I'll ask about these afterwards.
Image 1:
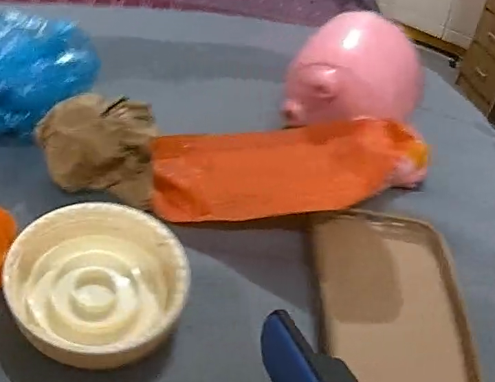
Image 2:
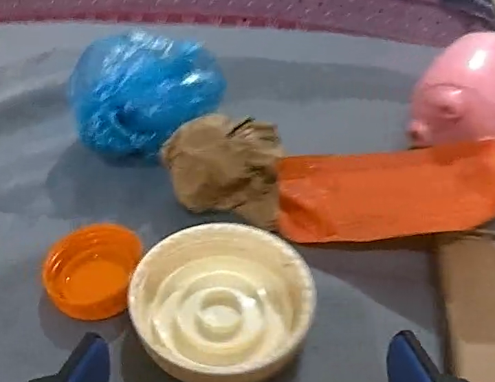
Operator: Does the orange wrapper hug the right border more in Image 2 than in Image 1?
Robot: yes
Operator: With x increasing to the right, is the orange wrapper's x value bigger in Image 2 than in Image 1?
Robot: yes
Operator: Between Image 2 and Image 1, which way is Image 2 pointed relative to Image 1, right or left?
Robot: left
